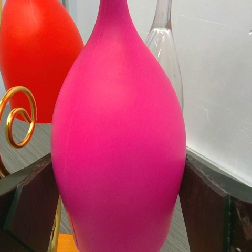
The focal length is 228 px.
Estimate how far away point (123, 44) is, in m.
0.088
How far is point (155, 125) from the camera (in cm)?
9.2
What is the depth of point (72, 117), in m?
0.091
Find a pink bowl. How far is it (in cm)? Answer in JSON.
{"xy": [118, 147], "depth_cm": 9.0}
